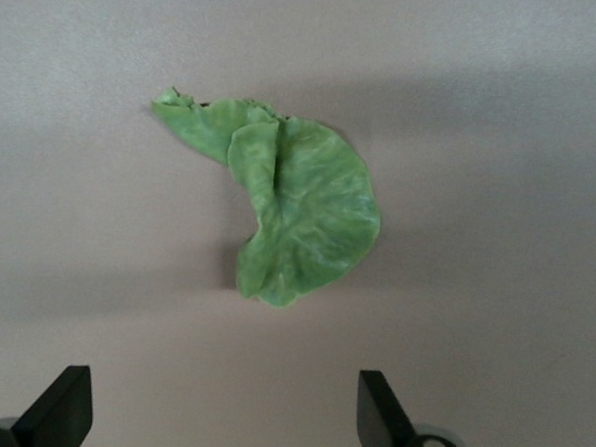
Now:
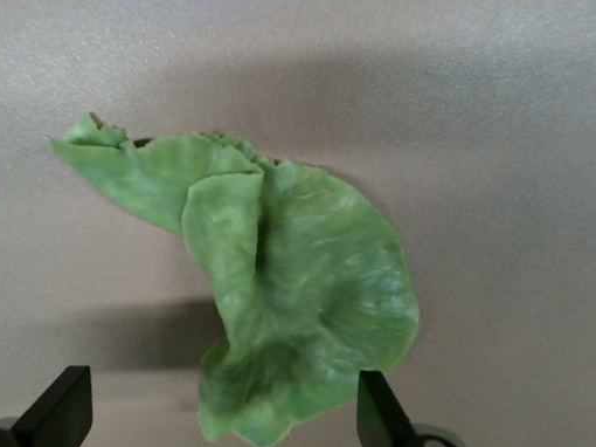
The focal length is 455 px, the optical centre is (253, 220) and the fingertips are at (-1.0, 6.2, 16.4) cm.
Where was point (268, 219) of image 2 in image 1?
[281, 154]
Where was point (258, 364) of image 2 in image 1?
[274, 248]
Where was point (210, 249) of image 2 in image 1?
[246, 168]
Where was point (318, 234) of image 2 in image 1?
[313, 162]
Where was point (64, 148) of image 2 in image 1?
[158, 107]
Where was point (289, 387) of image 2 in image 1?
[295, 269]
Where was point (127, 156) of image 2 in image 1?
[195, 113]
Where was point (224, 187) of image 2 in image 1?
[255, 131]
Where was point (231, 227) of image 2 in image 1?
[259, 154]
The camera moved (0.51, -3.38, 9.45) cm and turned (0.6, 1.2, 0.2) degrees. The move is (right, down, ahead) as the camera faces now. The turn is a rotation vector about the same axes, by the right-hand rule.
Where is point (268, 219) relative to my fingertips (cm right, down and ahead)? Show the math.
Match in image 1: (281, 154)
Lens distortion: small
Corrected for the turn = (281, 154) rotated by (-0.6, -1.2, -0.2) degrees = (271, 159)
Shift in y = 159 - 219 = -60 px
Pixels from centre = 159 - 220 = -61 px
Depth = (focal length · move down - pixels from centre · move ahead) / shift = (455 · (-3.38) - (-61) · 9.45) / (-60) = (-1537.9 - (-576.45)) / (-60) = -961.45 / (-60) = 16.0 cm
Right of the camera = (x - centre x) · depth / focal length = (268 - 253) · 16.0 / 455 = 0.5 cm
Down from the camera = (y - centre y) · depth / focal length = (219 - 220) · 16.0 / 455 = 0.0 cm
Offset = (right, down, depth) - fingertips = (0.5, 0.0, 16.0) - (-1.0, 6.2, 16.4) = (1.5, -6.2, -0.4) cm
Is that point where the fingertips would close? no
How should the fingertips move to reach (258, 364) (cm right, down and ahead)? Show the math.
Match in image 1: (274, 248)
Lens distortion: small
Corrected for the turn = (274, 248) rotated by (-0.6, -1.2, -0.2) degrees = (265, 253)
Shift in y = 253 - 364 = -111 px
Pixels from centre = 253 - 220 = 33 px
Depth = (focal length · move down - pixels from centre · move ahead) / shift = (455 · (-3.38) - 33 · 9.45) / (-111) = (-1537.9 - 311.85) / (-111) = -1849.75 / (-111) = 16.7 cm
Right of the camera = (x - centre x) · depth / focal length = (258 - 253) · 16.7 / 455 = 0.2 cm
Down from the camera = (y - centre y) · depth / focal length = (364 - 220) · 16.7 / 455 = 5.3 cm
Offset = (right, down, depth) - fingertips = (0.2, 5.3, 16.7) - (-1.0, 6.2, 16.4) = (1.2, -0.9, 0.3) cm
Is that point where the fingertips would close? yes
